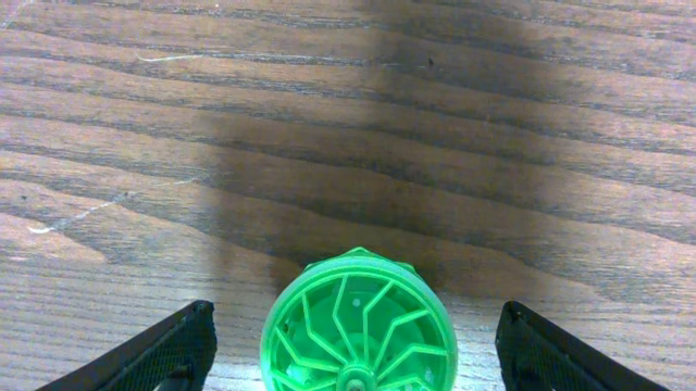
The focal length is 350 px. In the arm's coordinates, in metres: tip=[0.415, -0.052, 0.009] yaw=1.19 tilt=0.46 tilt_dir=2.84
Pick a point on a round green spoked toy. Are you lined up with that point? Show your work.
Round green spoked toy: pixel (359, 339)
Spot straight below the gripper: (347, 321)
Error right in the picture ≈ 0.004 m
Error up in the picture ≈ -0.001 m
Picture right, in the arm's axes = (cos(yaw), sin(yaw)) = (cos(1.19), sin(1.19)) = (0.372, 0.928)
Picture up, in the arm's axes = (-sin(yaw), cos(yaw)) = (-0.928, 0.372)
Move = error right · picture right + error up · picture up = 0.004 · (0.372, 0.928) + (-0.001) · (-0.928, 0.372) = (0.002, 0.003) m
Target = tip + move = (0.415, -0.052) + (0.002, 0.003) = (0.417, -0.049) m
Length of the move = √(0.002² + 0.003²) = 0.004 m
Lined up (within 0.02 m)? 0.004 < 0.02, so yes
